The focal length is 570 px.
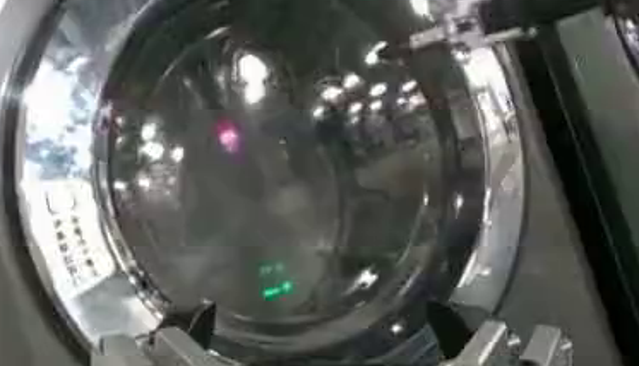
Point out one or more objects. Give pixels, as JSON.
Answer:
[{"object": "door", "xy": [268, 154]}]

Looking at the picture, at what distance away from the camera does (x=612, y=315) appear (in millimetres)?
517

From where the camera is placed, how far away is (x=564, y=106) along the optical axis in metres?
0.506

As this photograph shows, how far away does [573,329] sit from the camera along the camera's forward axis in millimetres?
477

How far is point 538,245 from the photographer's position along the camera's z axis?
470 millimetres

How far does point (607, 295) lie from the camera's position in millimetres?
517
